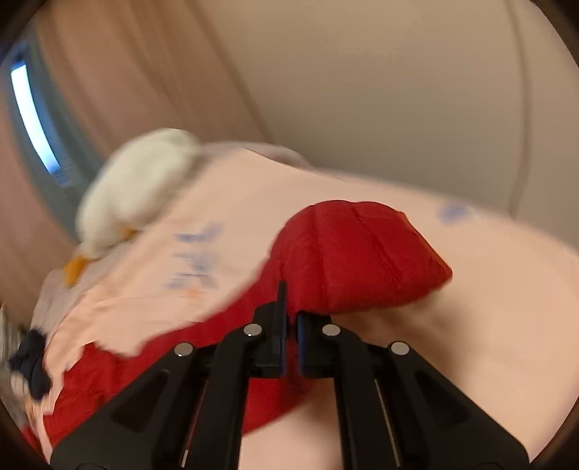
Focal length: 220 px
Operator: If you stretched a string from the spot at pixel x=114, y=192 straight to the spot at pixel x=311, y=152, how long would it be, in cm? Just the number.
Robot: 85.2
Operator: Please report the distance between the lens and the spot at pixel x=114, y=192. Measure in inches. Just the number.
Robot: 16.1
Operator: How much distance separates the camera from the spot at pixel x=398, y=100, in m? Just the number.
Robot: 0.523
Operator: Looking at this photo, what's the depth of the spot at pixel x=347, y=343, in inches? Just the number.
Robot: 2.6
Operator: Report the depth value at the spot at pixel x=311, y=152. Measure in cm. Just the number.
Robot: 101.6
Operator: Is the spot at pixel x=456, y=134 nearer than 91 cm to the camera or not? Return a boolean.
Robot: true
